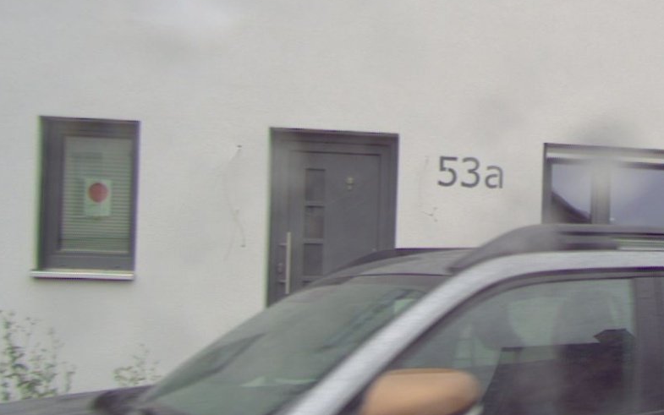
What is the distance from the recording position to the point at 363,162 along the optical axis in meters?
7.36

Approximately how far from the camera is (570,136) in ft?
23.2

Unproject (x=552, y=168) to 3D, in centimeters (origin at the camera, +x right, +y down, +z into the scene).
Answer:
(192, -34, 710)

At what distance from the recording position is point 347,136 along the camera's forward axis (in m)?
7.38

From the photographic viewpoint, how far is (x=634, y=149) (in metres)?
7.08

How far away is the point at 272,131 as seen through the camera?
7.41 metres

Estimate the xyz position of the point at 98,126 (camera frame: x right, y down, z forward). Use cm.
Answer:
(-184, -62, 753)

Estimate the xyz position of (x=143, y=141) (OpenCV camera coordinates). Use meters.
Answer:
(-1.47, -0.50, 7.34)

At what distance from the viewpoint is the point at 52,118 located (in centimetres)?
754

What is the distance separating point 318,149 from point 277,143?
34 cm

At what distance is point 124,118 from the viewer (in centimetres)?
739

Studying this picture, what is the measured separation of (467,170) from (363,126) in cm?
94

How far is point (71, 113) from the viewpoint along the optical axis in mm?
7418

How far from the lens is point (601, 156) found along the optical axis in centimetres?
710
